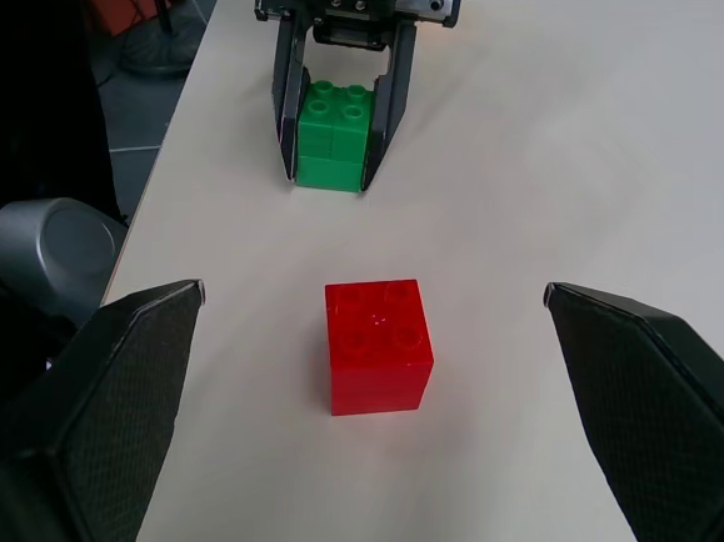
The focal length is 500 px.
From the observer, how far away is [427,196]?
0.234 m

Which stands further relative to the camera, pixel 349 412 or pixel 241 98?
pixel 241 98

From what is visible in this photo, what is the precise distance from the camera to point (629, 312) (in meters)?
0.078

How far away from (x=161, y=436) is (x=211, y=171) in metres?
0.181

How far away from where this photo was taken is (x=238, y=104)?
272 mm

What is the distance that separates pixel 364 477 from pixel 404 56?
6.71 inches

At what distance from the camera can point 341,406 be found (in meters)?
0.161

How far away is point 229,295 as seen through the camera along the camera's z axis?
0.196 m

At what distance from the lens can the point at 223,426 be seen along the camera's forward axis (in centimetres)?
16.5

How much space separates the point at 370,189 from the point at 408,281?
9.0cm

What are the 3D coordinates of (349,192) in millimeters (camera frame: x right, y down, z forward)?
(-6, -37, 234)

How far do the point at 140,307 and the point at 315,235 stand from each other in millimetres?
145

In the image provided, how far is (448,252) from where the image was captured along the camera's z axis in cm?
21.4

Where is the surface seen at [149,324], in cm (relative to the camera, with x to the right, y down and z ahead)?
(-3.3, 0.8, 7.5)

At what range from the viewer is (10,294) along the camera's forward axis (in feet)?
1.110

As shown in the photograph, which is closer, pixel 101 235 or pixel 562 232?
pixel 562 232

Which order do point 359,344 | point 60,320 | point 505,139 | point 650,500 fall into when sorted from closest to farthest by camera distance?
point 650,500 < point 359,344 < point 505,139 < point 60,320

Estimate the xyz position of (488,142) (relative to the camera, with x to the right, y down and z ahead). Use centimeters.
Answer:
(6.6, -6.8, 26.1)

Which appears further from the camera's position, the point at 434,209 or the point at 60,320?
the point at 60,320

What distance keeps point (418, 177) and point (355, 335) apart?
120mm

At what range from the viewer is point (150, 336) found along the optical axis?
74 millimetres

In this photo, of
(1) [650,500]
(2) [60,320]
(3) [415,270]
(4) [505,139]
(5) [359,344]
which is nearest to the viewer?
(1) [650,500]

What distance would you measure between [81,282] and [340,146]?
26.1cm
